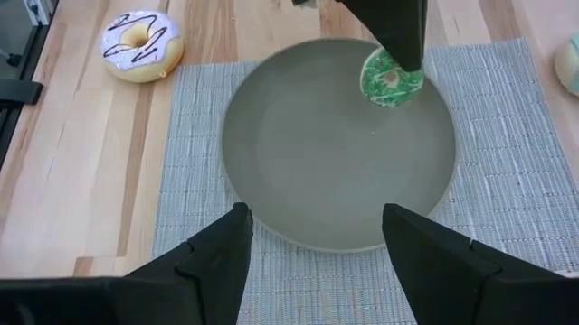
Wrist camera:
Is the round grey plate near [330, 156] leftward or rightward of the gripper?
(A) right
(B) left
(A)
How far the fingers are from the green-iced donut near [391, 86]?
(A) 93.9 centimetres
(B) 52.0 centimetres
(C) 28.7 centimetres
(D) 15.9 centimetres
(D)
Find the left/right offset of the small white donut near [565, 75] relative to the tips of the gripper.
(A) 24.4 centimetres to the right
(B) 24.4 centimetres to the left
(A)
